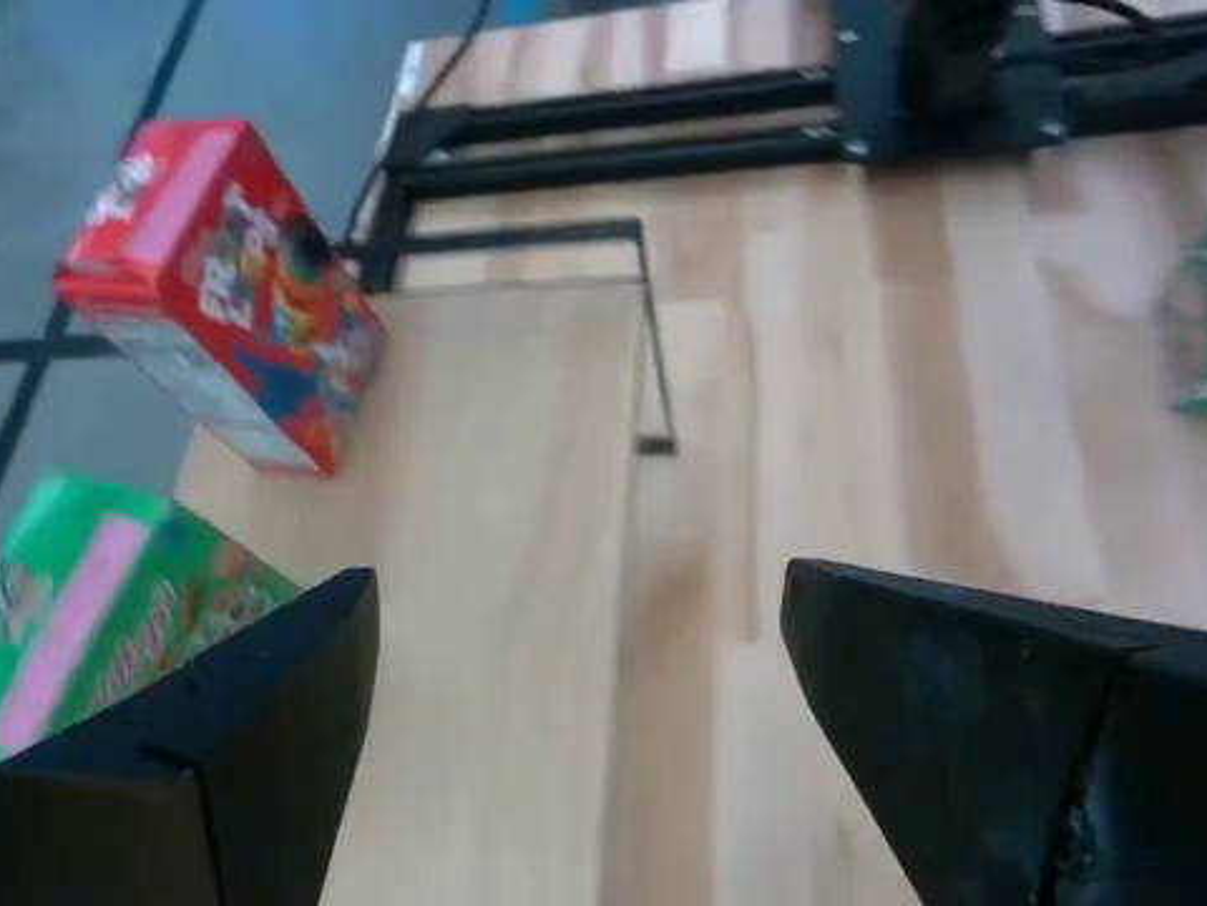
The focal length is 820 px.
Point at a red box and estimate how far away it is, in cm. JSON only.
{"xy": [227, 293], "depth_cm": 26.6}
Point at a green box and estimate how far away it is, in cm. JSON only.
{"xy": [69, 625], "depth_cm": 18.8}
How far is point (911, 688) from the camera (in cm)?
7.7
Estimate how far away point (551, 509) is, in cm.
30.7
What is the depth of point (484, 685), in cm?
28.2
